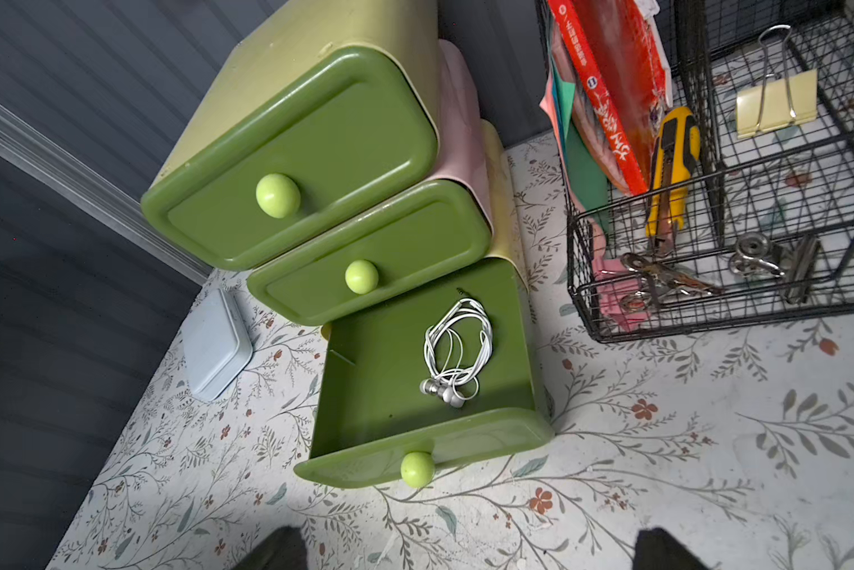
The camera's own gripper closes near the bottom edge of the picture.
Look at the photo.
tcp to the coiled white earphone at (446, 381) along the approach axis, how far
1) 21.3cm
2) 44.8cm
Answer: 1
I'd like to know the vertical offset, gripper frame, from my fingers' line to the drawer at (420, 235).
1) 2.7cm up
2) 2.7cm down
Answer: 1
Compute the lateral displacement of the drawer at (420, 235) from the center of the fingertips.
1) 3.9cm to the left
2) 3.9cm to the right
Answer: 1
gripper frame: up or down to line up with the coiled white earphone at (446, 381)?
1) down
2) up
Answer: 1
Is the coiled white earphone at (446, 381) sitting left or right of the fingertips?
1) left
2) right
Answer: 1
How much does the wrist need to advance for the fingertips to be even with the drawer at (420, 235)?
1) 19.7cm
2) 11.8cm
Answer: 1
